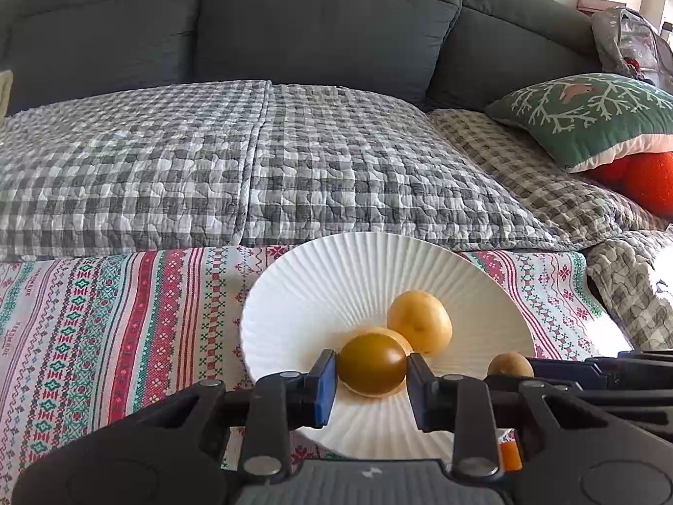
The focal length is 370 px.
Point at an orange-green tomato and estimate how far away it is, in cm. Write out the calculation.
Position in the image: (372, 364)
Endpoints: (371, 332), (371, 396)
Apparent size = 396 - 332 = 64 px
True size ~ 4.1 cm
Distance = focal length * true size / apparent size = 370 * 4.1 / 64 = 23.7 cm
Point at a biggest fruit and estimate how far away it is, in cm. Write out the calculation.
Position in the image: (418, 315)
Endpoints: (396, 298), (448, 344)
Apparent size = sqrt((448 - 396)**2 + (344 - 298)**2) = 69 px
True size ~ 4.9 cm
Distance = focal length * true size / apparent size = 370 * 4.9 / 69 = 26.3 cm
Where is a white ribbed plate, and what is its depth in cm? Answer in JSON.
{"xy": [336, 284], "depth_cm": 29.5}
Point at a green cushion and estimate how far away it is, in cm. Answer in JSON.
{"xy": [590, 120], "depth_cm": 45.5}
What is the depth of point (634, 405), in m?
0.104
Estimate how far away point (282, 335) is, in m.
0.240
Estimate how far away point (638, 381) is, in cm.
14.7
